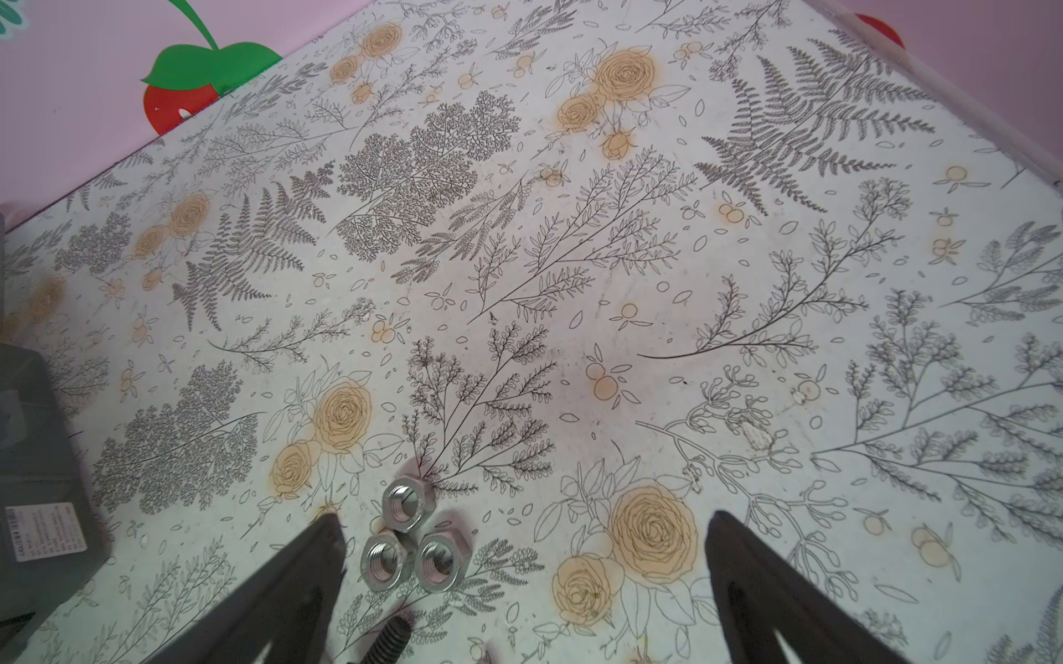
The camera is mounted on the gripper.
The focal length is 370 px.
> Estimate the offset from the camera to the silver nut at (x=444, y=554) in cm, expressed along x right, y down, z forward.
-4.0, 10.8, 18.8
